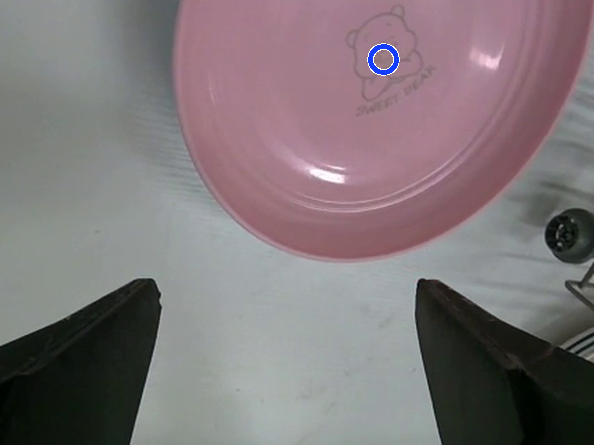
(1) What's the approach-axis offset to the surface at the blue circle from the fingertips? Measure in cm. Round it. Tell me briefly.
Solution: Roughly 14 centimetres ahead of the tips.
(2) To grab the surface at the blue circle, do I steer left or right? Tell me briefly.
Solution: For the surface at the blue circle, it's right.
